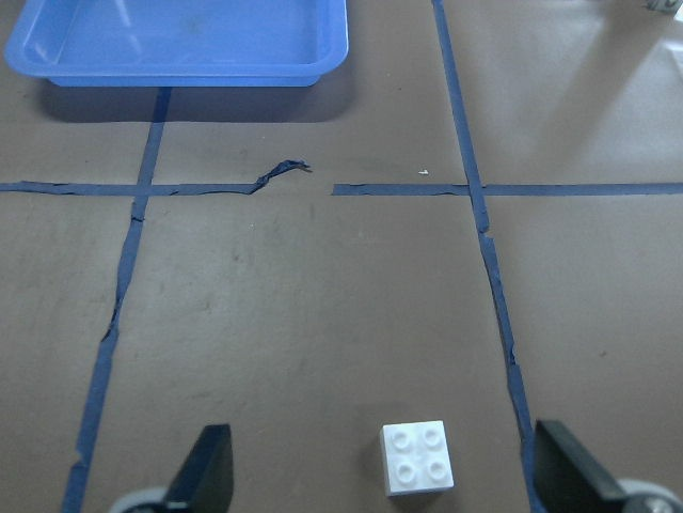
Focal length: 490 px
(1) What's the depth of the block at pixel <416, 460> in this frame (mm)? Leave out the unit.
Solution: 246
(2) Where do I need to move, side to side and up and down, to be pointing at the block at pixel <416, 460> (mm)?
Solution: 24 right, 51 down
